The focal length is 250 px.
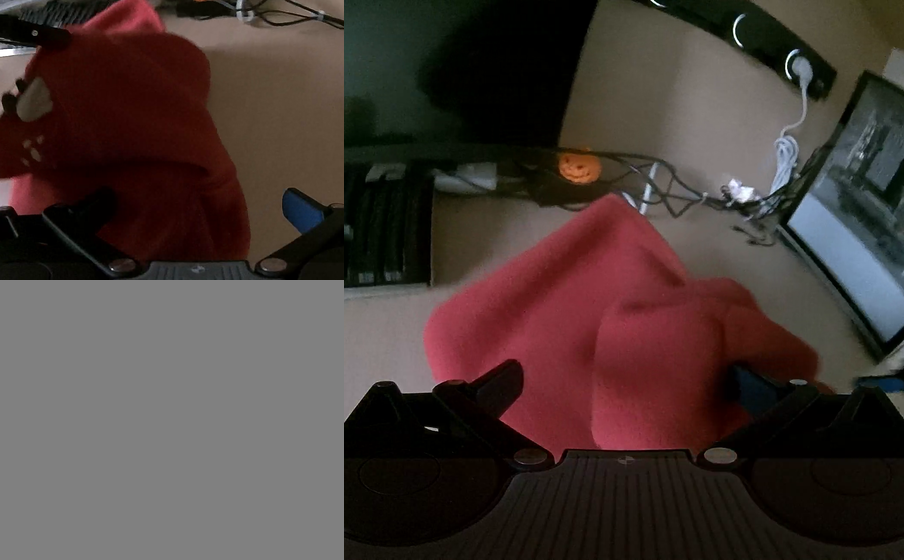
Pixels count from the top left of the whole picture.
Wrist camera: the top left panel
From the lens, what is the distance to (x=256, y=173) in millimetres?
237

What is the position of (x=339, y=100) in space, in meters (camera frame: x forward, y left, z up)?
(0.276, -0.212, 0.048)

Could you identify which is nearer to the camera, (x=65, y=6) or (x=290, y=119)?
(x=290, y=119)

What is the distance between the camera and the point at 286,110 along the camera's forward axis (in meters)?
0.279

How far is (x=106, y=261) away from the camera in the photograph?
0.060m

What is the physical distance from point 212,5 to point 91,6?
0.238 meters

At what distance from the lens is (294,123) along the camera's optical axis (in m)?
0.266

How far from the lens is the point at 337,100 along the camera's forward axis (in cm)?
27.7

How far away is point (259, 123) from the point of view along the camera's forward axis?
0.897 feet

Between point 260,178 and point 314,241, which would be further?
point 260,178

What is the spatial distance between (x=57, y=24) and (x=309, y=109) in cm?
48.0

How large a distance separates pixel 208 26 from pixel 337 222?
0.411 metres

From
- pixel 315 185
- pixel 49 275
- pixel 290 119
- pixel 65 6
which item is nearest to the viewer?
pixel 49 275

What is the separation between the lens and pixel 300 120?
0.267 meters

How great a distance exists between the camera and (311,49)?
34.6 centimetres

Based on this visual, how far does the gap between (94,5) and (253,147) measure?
16.22 inches

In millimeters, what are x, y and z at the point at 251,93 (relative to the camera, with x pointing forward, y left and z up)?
(303, -97, 57)

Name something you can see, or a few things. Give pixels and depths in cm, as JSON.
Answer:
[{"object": "table", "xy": [315, 103], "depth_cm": 27.9}]
